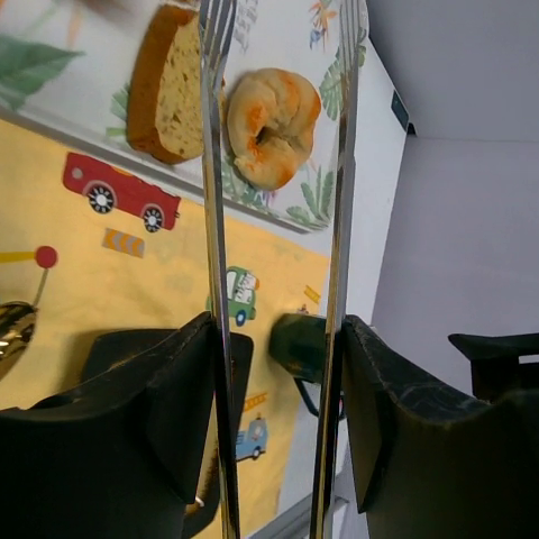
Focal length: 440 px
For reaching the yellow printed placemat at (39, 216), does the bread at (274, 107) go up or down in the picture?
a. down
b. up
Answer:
a
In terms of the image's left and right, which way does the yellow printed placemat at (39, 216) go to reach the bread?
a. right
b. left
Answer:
a
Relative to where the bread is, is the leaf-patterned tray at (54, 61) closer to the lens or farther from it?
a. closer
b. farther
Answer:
a
